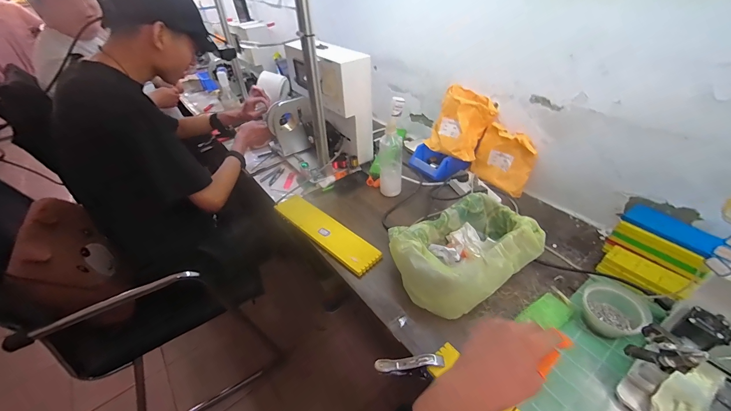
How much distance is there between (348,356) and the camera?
1.248 meters

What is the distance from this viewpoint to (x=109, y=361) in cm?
84.3

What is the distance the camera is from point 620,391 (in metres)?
0.468

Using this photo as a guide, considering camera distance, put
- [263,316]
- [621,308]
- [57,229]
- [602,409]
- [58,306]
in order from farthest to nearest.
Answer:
[263,316] > [57,229] > [58,306] > [621,308] > [602,409]

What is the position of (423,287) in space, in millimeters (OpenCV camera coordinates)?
(110, 155, 584)

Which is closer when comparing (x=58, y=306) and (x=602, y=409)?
(x=602, y=409)

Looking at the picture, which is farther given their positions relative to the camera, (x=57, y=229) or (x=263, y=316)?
(x=263, y=316)

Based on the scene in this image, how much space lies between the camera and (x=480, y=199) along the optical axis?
704 mm

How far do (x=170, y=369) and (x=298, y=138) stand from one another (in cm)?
102.9

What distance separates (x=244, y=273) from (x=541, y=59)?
1.050 m

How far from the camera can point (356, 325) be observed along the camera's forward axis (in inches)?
50.41

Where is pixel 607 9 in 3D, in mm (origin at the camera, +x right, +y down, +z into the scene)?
(487, -394, 618)

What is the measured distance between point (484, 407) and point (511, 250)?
35.9 cm

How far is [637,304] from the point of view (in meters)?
0.539

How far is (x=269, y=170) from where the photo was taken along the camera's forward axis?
3.446 ft

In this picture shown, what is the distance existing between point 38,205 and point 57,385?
2.925 ft

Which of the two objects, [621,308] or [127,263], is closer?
[621,308]

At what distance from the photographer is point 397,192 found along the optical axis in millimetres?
909

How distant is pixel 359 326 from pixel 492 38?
1.134 m

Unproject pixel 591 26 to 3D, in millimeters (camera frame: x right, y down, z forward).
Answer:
(470, -372, 638)

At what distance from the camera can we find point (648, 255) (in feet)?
2.055

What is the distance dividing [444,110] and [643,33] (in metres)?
0.437

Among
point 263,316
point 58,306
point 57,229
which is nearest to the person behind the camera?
point 58,306
